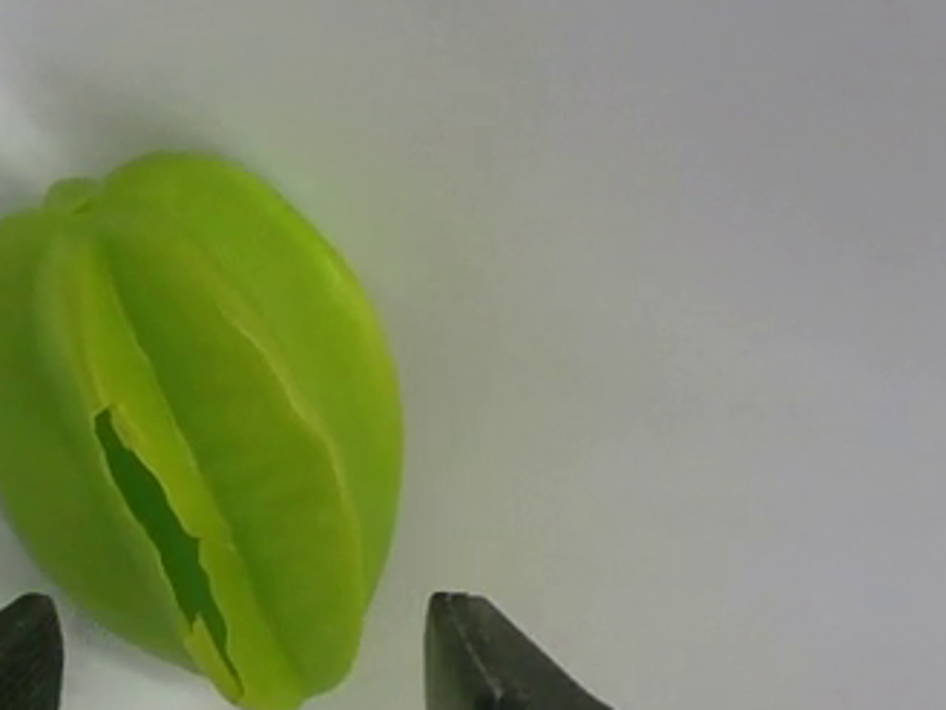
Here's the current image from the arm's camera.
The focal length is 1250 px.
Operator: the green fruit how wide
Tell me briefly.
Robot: roughly 5.8 cm
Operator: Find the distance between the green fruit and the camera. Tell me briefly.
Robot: 15.7 cm from the camera.
